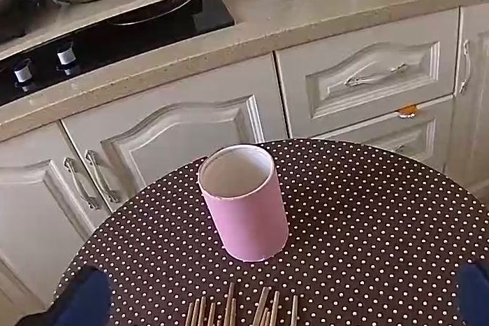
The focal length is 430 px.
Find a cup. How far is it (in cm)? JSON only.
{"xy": [246, 211], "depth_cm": 43.7}
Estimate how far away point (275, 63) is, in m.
0.775
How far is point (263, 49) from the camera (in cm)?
74.2
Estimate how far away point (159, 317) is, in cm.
44.9
